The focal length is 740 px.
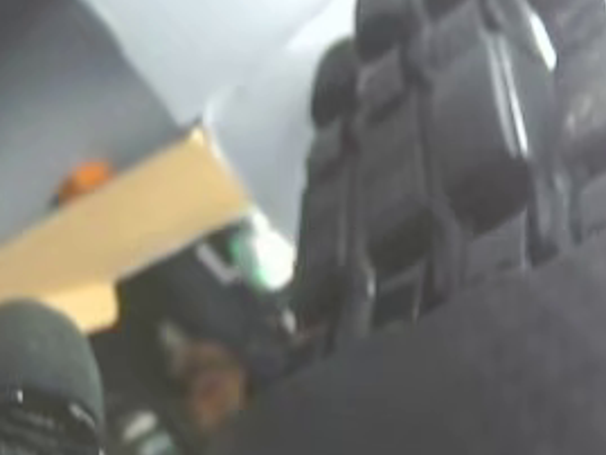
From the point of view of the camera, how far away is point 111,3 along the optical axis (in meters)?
0.22

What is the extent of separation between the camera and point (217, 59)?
21.1cm

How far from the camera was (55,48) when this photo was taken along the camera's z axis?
458 mm

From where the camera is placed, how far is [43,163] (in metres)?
0.58

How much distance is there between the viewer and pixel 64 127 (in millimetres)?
553

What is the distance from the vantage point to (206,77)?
21.2 centimetres

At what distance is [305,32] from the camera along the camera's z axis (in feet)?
0.67
